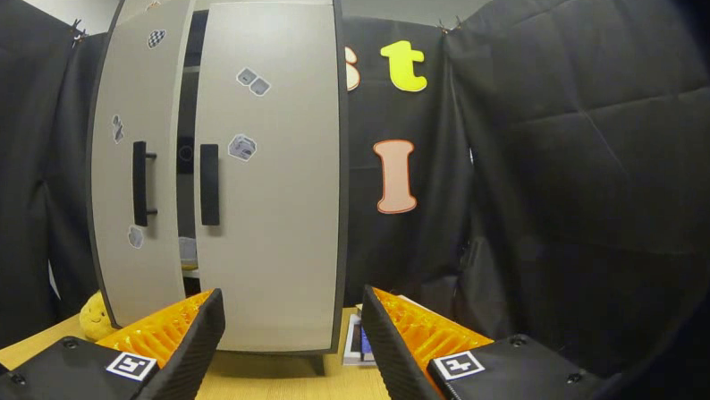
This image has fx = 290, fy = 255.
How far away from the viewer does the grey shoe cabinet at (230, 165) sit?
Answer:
408 mm or so.
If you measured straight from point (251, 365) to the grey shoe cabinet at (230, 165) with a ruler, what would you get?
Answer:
Straight line: 553 mm.
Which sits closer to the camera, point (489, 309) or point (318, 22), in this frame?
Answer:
point (318, 22)
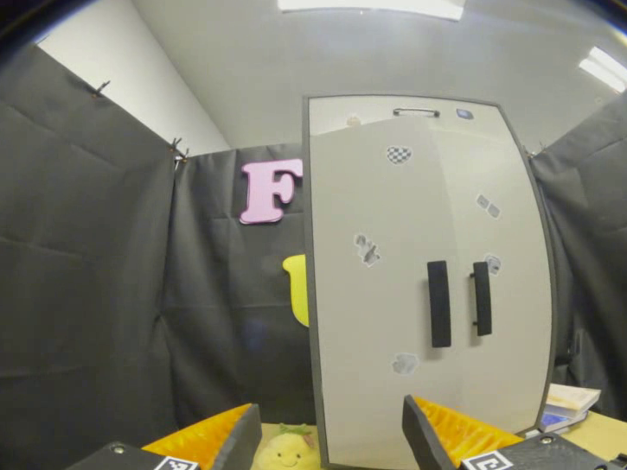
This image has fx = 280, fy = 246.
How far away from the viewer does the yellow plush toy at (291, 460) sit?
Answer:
476 mm or so.
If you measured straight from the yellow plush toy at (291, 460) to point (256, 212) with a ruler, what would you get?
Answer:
Straight line: 1162 mm.
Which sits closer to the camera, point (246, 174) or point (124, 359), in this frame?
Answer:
point (124, 359)
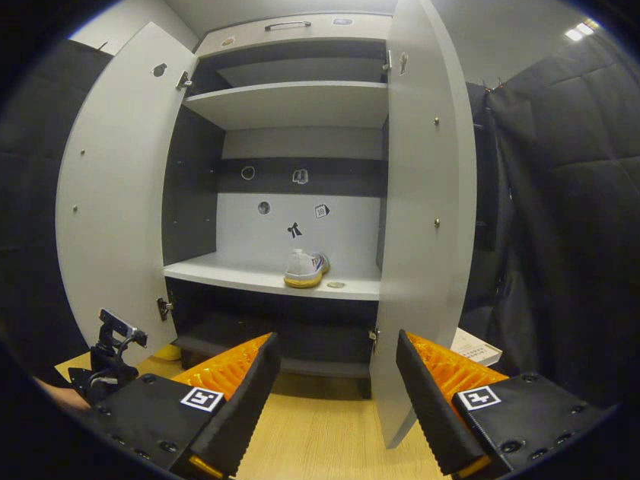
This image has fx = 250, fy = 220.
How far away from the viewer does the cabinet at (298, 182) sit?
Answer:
677 mm or so.
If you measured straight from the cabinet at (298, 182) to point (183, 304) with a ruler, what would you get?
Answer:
Straight line: 491 mm.
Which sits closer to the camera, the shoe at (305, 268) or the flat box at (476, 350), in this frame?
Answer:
the shoe
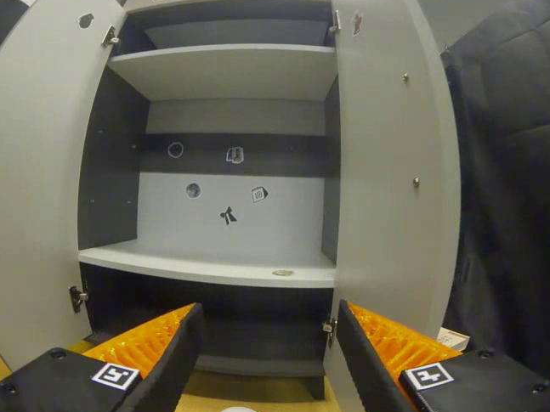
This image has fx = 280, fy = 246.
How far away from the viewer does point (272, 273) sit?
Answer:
442 mm or so.
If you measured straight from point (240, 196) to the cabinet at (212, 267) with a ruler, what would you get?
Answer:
Straight line: 271 mm.
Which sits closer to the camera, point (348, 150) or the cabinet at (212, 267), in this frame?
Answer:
point (348, 150)
